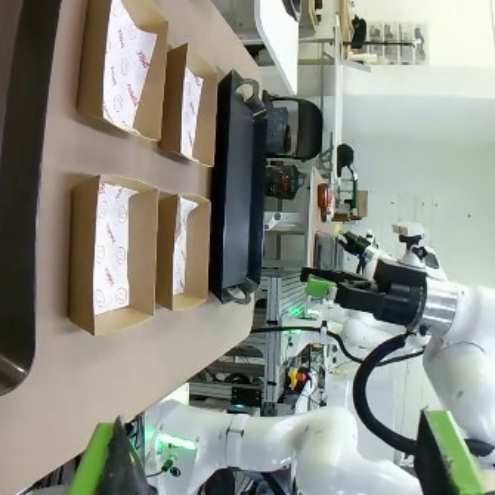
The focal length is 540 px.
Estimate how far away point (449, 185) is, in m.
4.67
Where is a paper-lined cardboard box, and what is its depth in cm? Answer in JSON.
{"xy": [87, 315], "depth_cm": 45.6}
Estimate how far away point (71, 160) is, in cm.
45.4
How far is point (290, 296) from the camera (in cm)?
263.7
